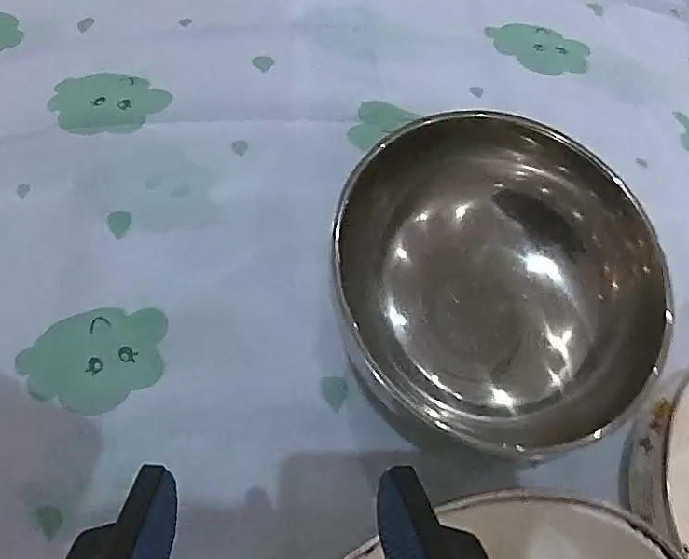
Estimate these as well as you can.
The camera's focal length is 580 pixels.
The scene depth at the spot at (621, 50) is 324 millimetres.
The spot at (22, 271) sits 229 millimetres from the camera.
The scene depth at the spot at (286, 161) is 261 millimetres.
The distance from the camera to the spot at (652, 331) is 186 millimetres.
The distance from the spot at (77, 92) to the spot at (138, 82) is 34 millimetres.
Between the spot at (77, 92) and the spot at (52, 415), the one more in the foreground is the spot at (52, 415).
